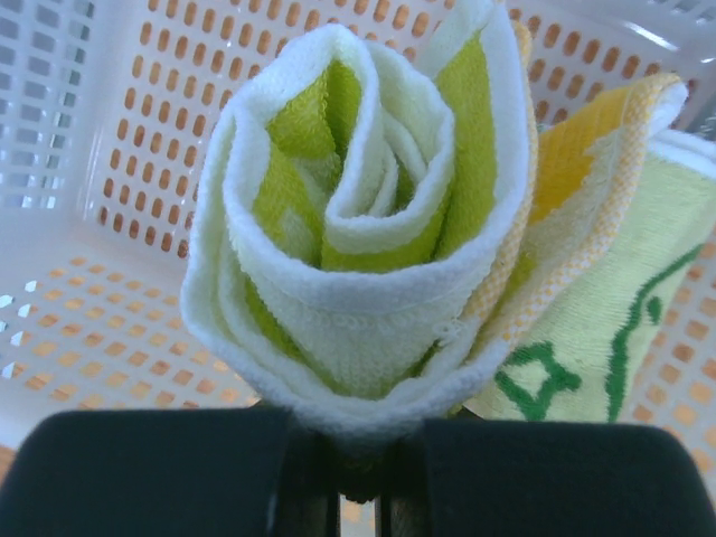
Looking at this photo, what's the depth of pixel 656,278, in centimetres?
Around 16.0 centimetres.
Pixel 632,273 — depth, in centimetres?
Close to 15.7 centimetres.
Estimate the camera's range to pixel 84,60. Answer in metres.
It's 0.206 metres away.
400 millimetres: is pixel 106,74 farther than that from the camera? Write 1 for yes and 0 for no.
0
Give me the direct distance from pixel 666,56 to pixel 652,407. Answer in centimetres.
It's about 15.1 centimetres.
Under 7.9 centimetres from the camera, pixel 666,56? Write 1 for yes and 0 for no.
0
